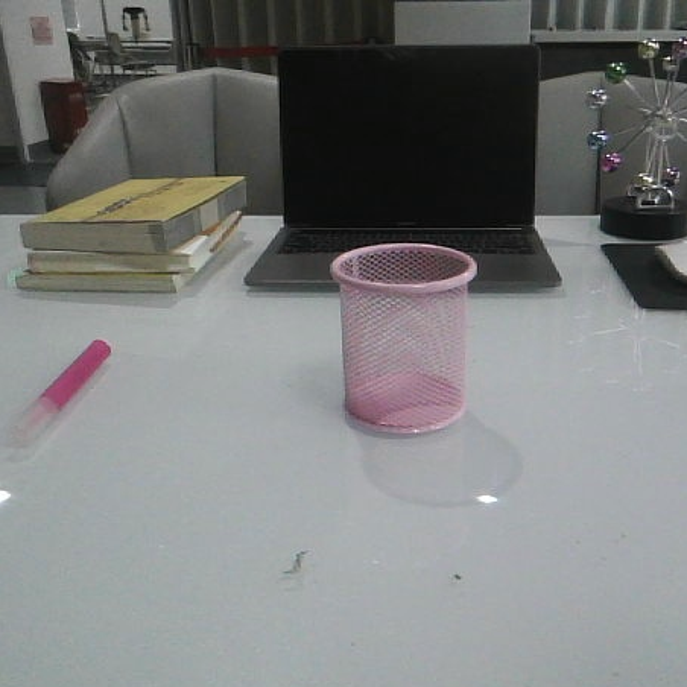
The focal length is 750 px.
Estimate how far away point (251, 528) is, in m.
0.383
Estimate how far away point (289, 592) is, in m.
0.340
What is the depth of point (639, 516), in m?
0.393
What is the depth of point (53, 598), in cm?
33.7
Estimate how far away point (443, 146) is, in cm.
87.3
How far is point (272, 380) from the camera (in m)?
0.539
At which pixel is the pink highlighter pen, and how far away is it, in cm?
(32, 430), 45.6 cm
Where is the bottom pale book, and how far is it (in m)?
(60, 281), 0.712 m
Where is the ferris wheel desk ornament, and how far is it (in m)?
(668, 87), 0.851 m
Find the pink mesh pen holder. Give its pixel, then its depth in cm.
(406, 306), 42.9 cm
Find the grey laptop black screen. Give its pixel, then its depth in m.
(432, 145), 0.874 m
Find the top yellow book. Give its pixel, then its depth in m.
(110, 219), 0.702 m
